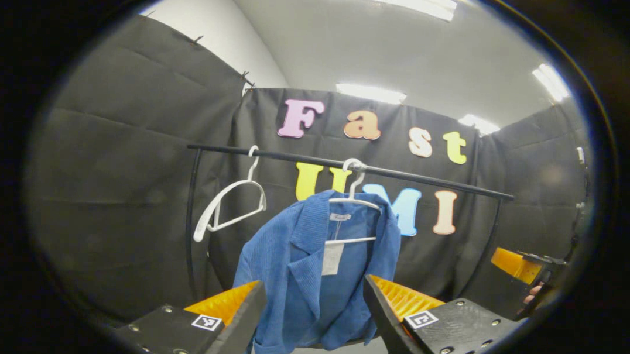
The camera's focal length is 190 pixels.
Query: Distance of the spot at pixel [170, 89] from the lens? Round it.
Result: 68 cm
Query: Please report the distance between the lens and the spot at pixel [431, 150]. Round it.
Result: 110 cm
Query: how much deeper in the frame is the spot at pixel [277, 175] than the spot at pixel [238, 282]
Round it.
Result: 91 cm
